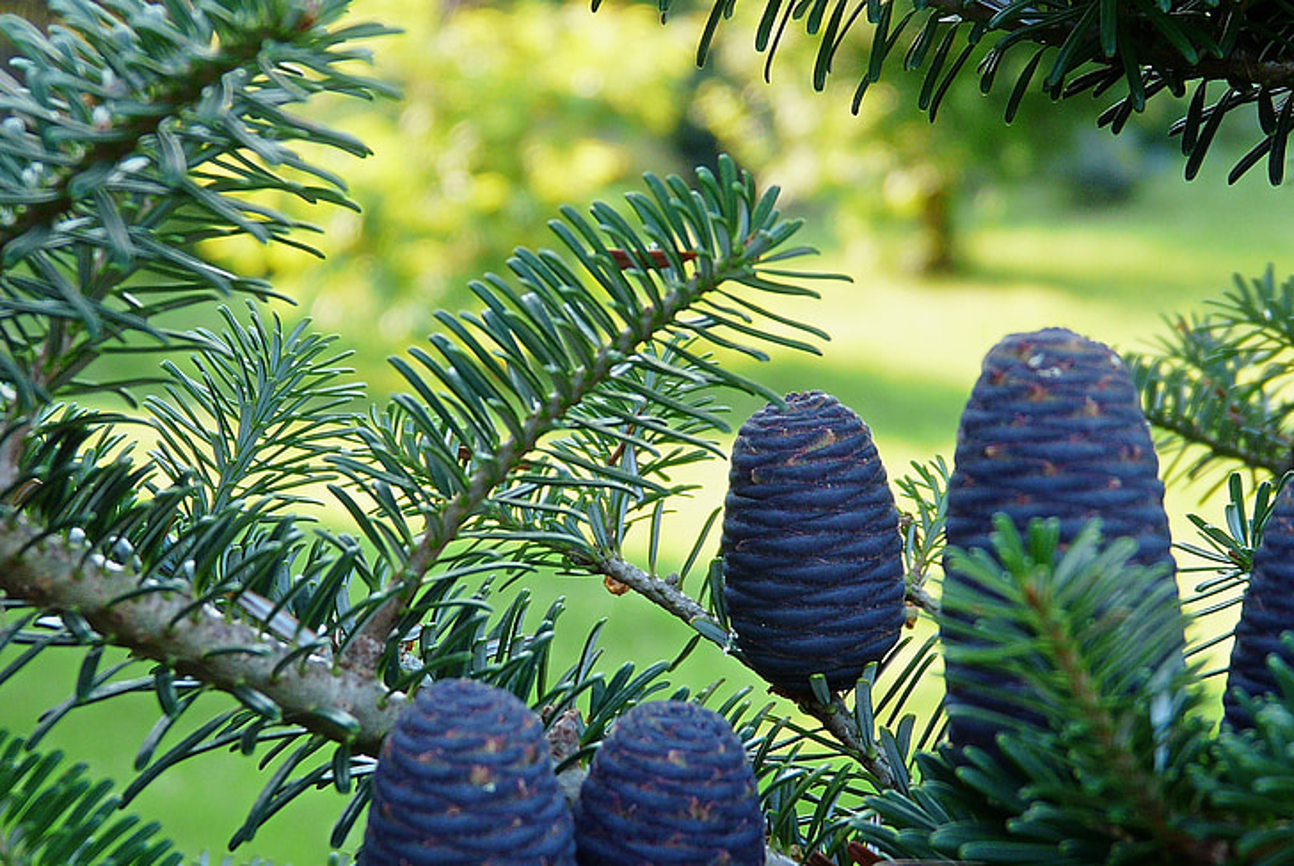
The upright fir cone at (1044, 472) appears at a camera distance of 35 centimeters.
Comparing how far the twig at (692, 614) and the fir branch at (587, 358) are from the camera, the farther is the twig.
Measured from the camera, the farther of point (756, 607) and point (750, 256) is point (756, 607).
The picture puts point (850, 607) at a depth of 43 centimeters.
